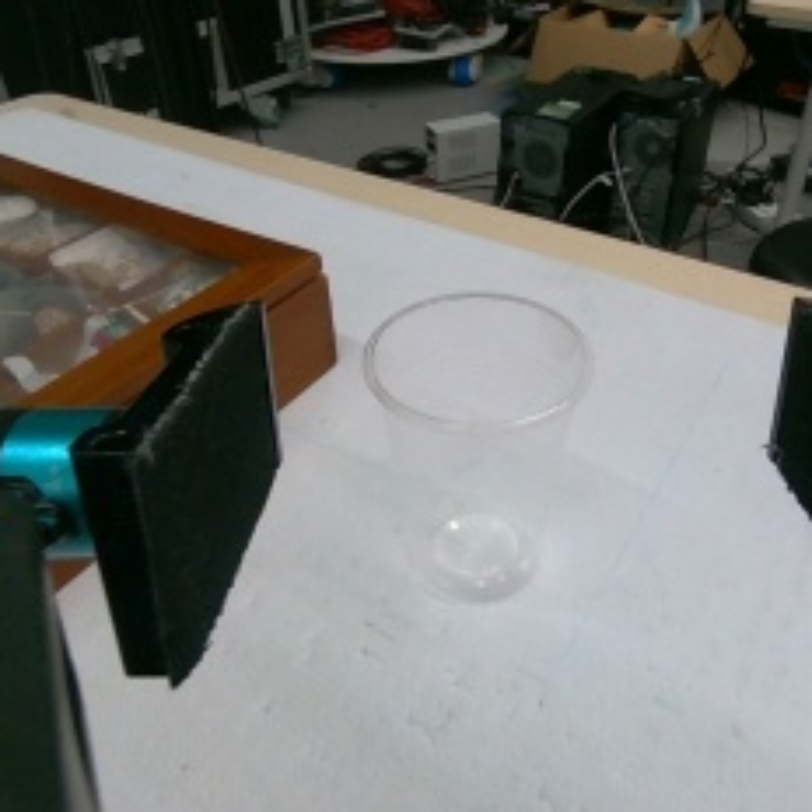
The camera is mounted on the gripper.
What's the cup's width?
[A] 37 millimeters [B] 56 millimeters
B
What's the distance to the cup from the camera position?
[A] 126 millimeters [B] 271 millimeters
B
